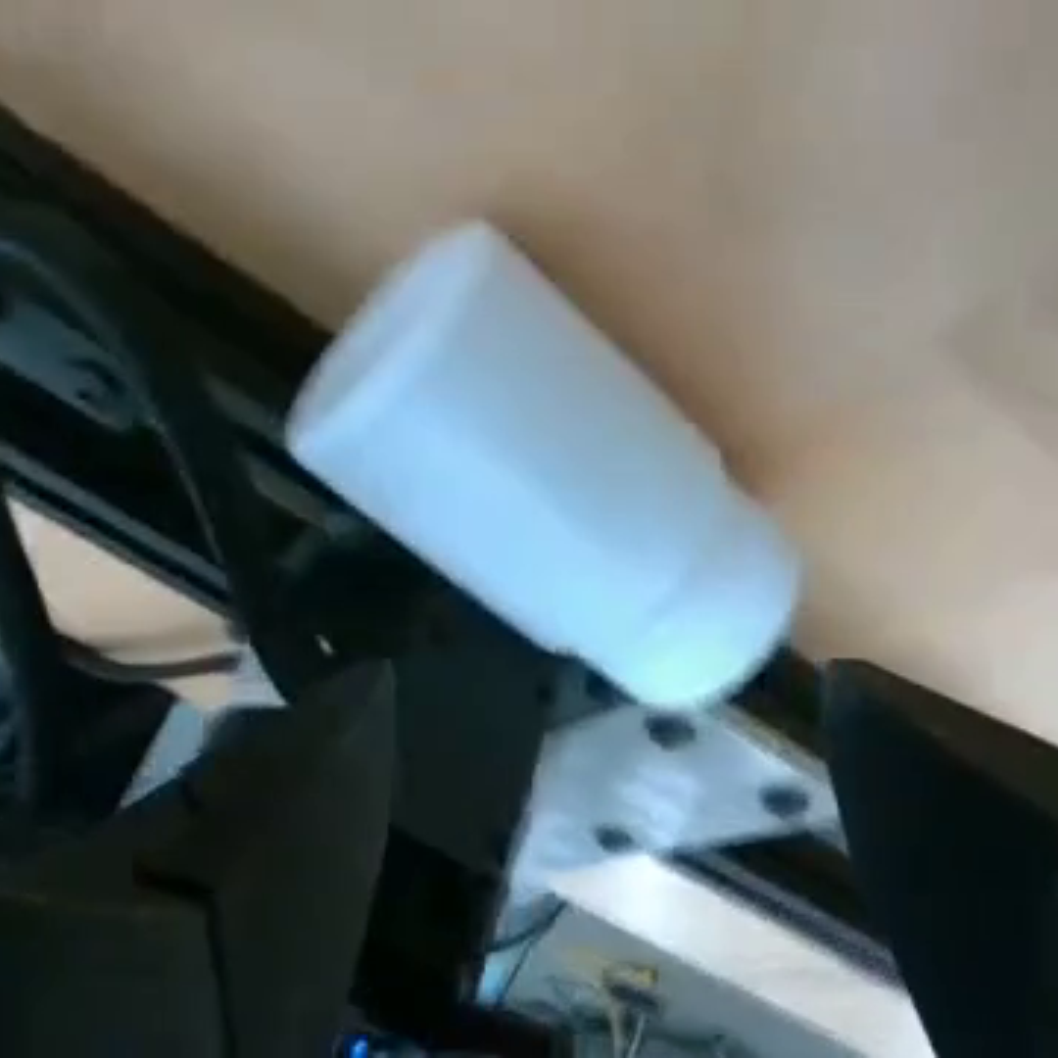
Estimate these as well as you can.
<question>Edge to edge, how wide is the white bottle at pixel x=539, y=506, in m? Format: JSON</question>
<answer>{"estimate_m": 0.040}</answer>
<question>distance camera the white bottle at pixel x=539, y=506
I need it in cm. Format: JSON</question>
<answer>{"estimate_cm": 12.5}</answer>
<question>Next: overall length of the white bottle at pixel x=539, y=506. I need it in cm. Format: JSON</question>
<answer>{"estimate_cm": 7.7}</answer>
